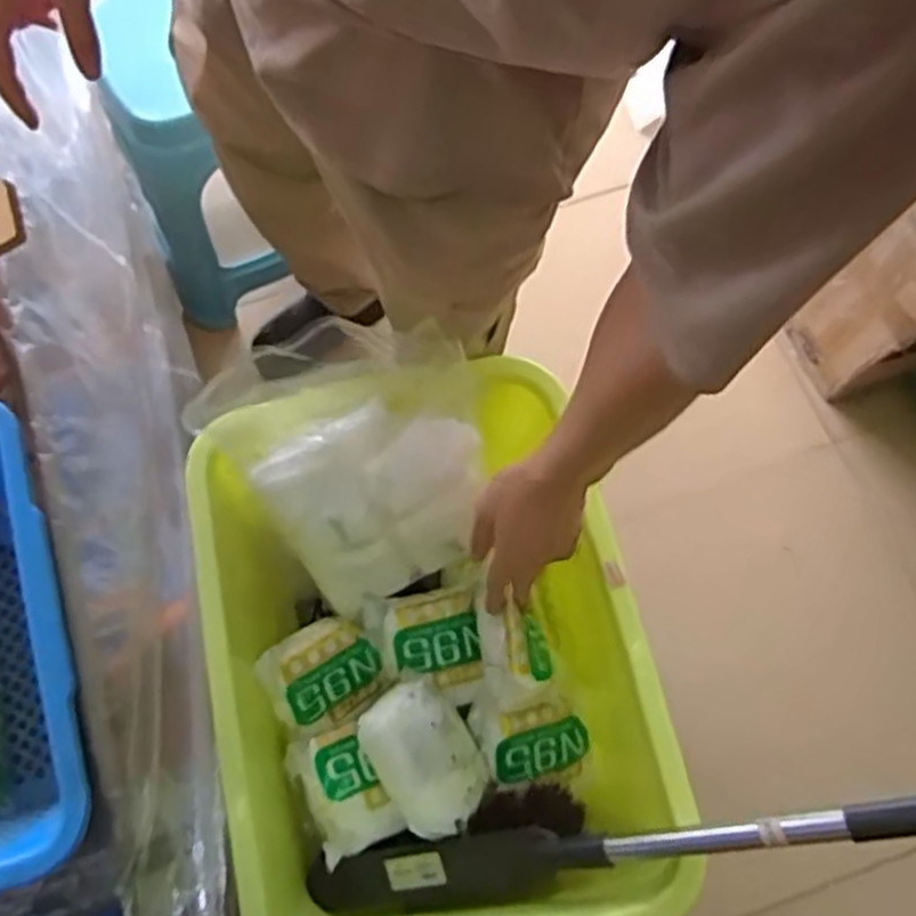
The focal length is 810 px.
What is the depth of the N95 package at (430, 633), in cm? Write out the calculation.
Edges: (447, 586), (447, 693)
Actual size ≈ 10.8 cm
Size in the image = 693 - 586 = 107 px
Depth = focal length · actual size / size in the image = 810 · 10.8 / 107 = 81.8 cm
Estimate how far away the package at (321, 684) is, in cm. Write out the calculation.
Edges: (270, 702), (377, 648)
Actual size ≈ 12.2 cm
Size in the image = √((377 - 270)² + (702 - 648)²) = 120 px
Depth = focal length · actual size / size in the image = 810 · 12.2 / 120 = 82.3 cm
